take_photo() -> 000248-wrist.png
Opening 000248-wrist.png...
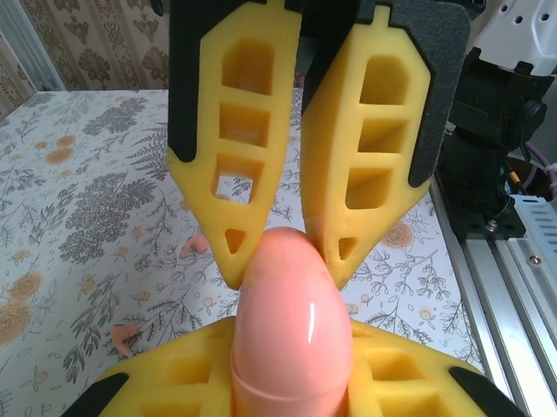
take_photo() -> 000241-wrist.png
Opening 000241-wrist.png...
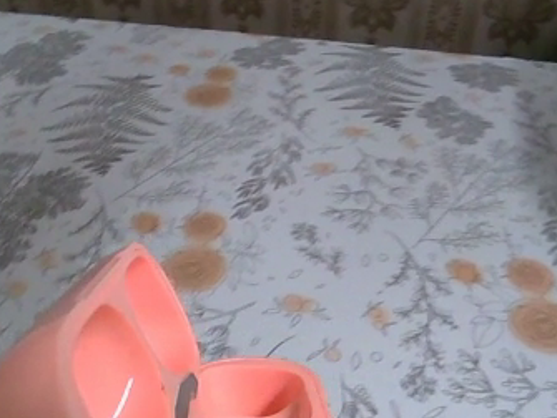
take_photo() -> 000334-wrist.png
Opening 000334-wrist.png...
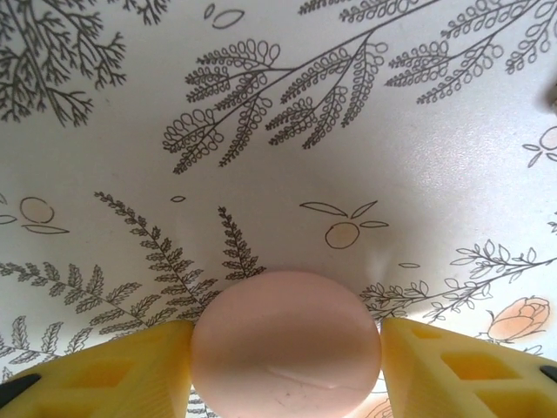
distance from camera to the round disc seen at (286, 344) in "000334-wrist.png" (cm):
7.0
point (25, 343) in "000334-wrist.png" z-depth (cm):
9.9
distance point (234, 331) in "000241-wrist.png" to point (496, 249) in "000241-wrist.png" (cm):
17.5
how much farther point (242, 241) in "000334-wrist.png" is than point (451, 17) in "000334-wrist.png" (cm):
2.2
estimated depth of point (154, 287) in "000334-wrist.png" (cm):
9.1
